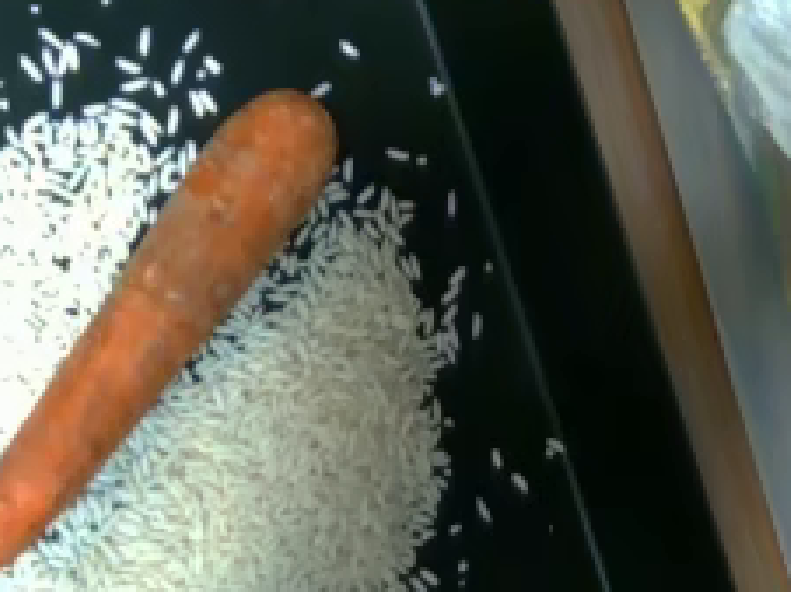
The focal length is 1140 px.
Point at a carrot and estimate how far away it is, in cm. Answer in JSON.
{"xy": [236, 211], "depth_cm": 25.0}
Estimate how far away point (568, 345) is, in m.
0.296
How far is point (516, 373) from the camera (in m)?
0.302
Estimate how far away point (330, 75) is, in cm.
28.7
